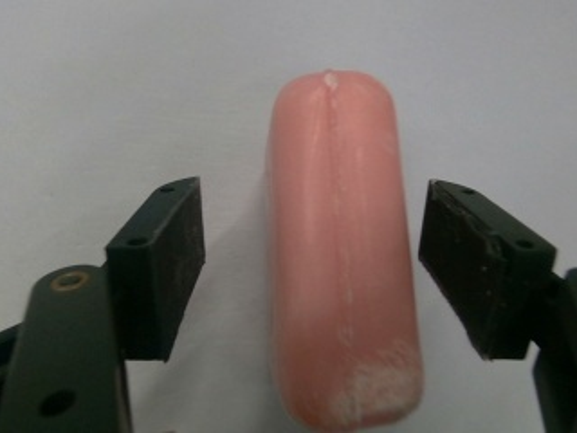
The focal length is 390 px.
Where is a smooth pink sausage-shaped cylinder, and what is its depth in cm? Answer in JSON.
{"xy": [348, 352], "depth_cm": 7.3}
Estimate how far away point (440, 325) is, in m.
0.130
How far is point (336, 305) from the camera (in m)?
0.075
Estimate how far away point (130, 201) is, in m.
0.129
